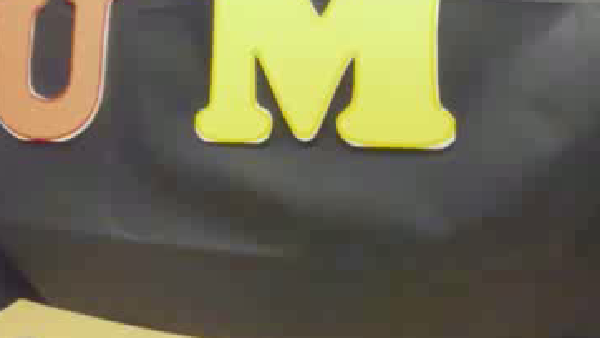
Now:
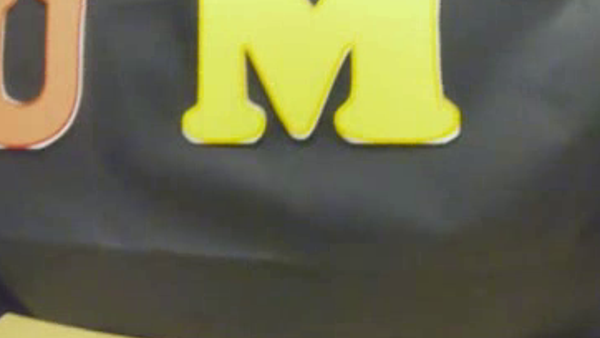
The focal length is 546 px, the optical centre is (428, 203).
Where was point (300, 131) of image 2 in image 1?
[305, 134]
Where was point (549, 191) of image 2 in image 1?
[541, 198]
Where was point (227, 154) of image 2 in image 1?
[236, 153]
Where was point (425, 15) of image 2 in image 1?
[424, 26]
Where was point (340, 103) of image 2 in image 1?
[343, 108]
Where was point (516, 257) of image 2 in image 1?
[508, 263]
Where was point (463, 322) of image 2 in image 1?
[455, 325]
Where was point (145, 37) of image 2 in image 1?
[163, 40]
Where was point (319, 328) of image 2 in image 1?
[318, 325]
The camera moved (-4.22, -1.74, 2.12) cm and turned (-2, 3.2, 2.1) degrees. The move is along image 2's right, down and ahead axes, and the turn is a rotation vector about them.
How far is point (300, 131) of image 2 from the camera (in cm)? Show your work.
Same point in image 1: (305, 134)
Lens distortion: too large to triangulate
Depth ≈ 61.7 cm
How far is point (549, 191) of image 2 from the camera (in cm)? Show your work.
Same point in image 1: (541, 198)
Lens distortion: small
With the camera's turn undone = (541, 198) rotated by (2, -3.2, -2.1) degrees = (509, 176)
Disparity in x = 509 − 549 = -40 px
Pixels from centre = 509 − 428 = 81 px
Depth = (focal length × move right − pixels from centre × move ahead) / disparity = (546 × (-4.22) − 81 × 2.12) / (-40) = (-2304.12 − 171.72) / (-40) = -2475.84 / (-40) = 61.9 cm
